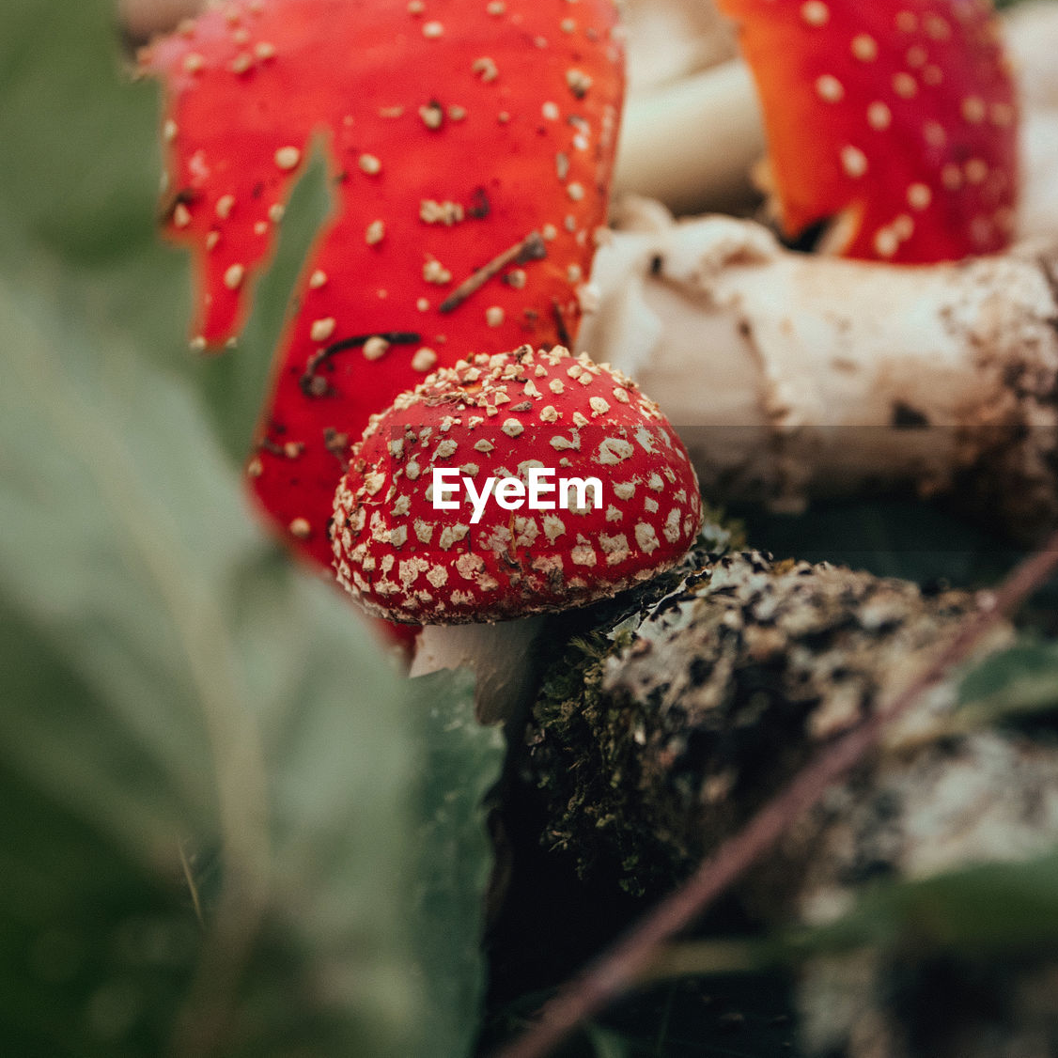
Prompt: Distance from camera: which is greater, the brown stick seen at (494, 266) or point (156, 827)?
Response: The brown stick seen at (494, 266)

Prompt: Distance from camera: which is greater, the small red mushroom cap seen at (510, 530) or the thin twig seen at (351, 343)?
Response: The thin twig

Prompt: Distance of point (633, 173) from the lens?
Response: 29.2 cm

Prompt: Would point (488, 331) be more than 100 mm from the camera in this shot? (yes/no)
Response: Yes

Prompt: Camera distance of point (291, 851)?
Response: 12.3 cm

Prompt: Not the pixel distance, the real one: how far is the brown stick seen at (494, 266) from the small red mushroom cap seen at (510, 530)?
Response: 5.3 cm

